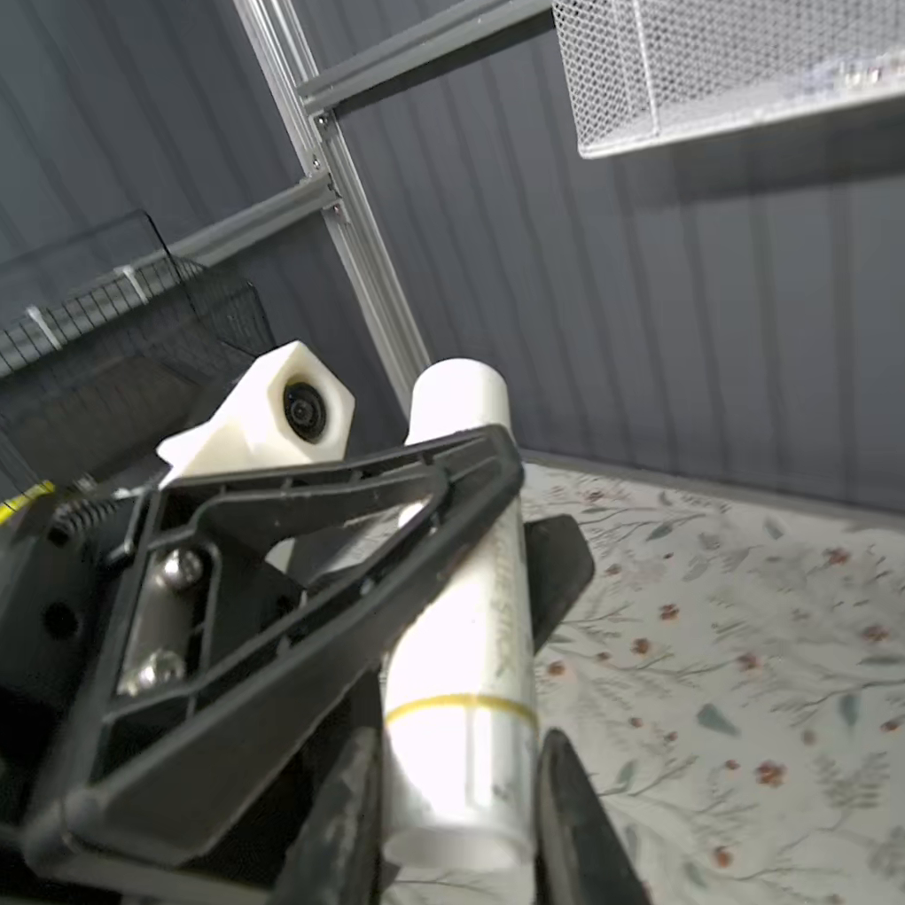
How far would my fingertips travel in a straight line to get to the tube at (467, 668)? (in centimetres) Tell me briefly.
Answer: From the end effector fingertips to the tube at (467, 668) it is 1.6cm.
